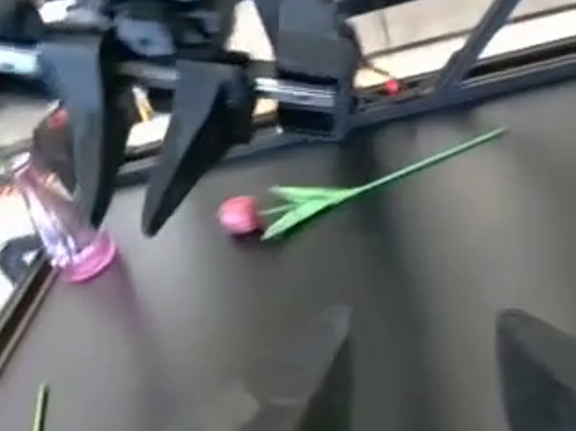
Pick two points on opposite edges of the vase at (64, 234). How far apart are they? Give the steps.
Physical size: about 14.1 cm
Edges: (11, 174), (100, 274)
Size in the image = sqrt((100 - 11)^2 + (274 - 174)^2) = 134 px
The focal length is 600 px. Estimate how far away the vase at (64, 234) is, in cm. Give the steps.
Depth = focal length * physical size / size in the image = 600 * 14.1 / 134 = 63.1 cm
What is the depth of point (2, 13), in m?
0.259
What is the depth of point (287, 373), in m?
0.077
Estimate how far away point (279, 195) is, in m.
0.695
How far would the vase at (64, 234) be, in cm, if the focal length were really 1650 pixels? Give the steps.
Depth = focal length * physical size / size in the image = 1650 * 14.1 / 134 = 173.6 cm
